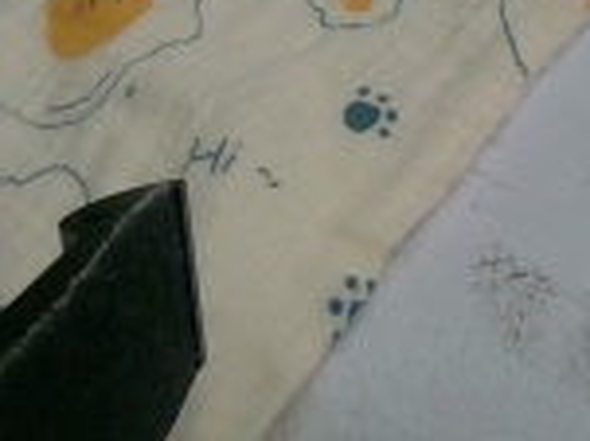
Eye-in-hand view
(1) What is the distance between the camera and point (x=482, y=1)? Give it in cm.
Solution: Approx. 24.8 centimeters.
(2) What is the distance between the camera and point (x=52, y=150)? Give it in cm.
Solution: Approx. 22.1 centimeters.
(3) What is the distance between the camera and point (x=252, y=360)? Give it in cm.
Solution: Approx. 17.7 centimeters.
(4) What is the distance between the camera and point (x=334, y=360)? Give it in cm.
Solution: Approx. 17.5 centimeters.
